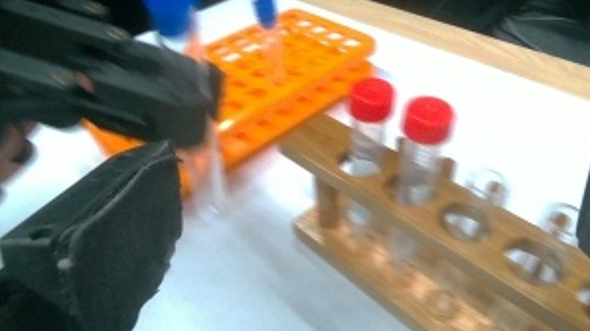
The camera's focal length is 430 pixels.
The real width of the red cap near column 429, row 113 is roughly 18 mm.
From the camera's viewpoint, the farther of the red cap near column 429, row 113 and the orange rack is the orange rack.
